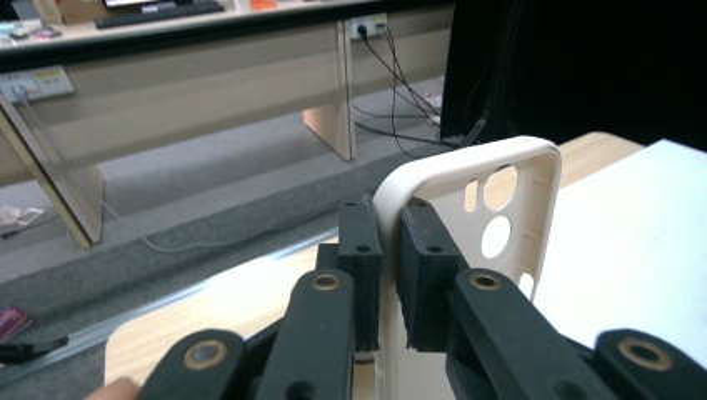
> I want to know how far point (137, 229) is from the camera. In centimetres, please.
157.0 cm
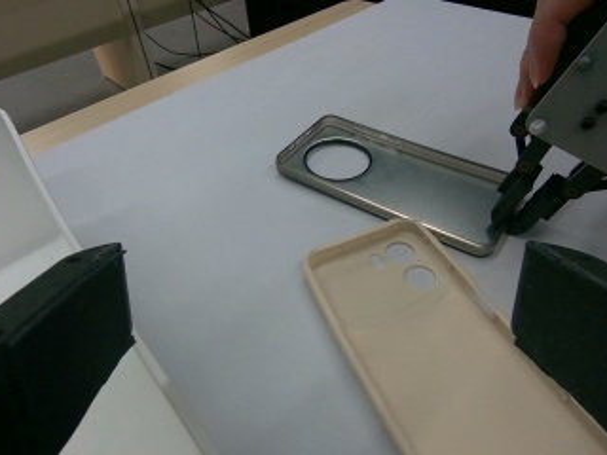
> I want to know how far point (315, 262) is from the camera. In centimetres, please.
25.1 cm
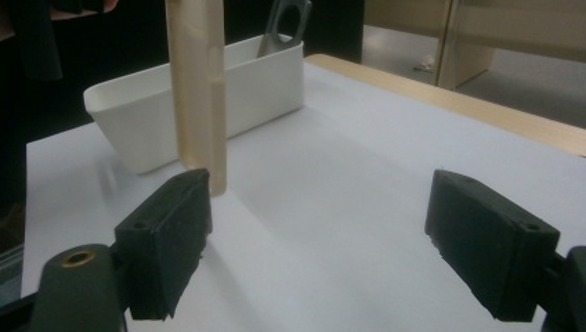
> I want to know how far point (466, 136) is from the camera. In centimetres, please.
35.9 cm
